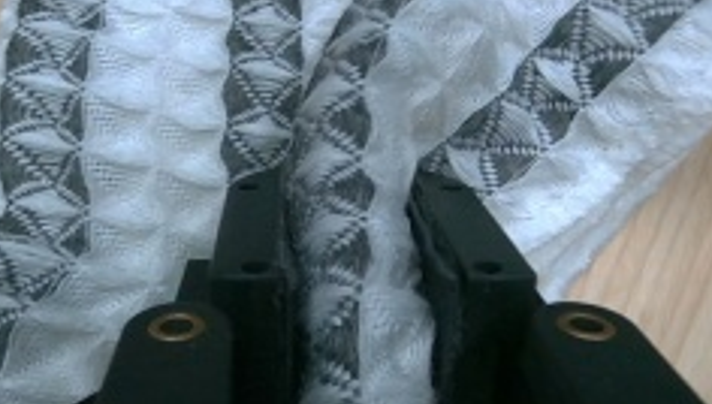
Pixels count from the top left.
| depth reading for the spot at pixel (481,333) | 8.0 centimeters |
| the spot at pixel (28,399) z distance from camera | 9.1 centimeters |
| range the spot at pixel (188,402) to the spot at pixel (384,161) | 5.5 centimeters |
| 3D distance between the spot at pixel (481,333) and the spot at pixel (143,275) | 5.5 centimeters |
| the spot at pixel (559,275) camera depth | 10.7 centimeters |
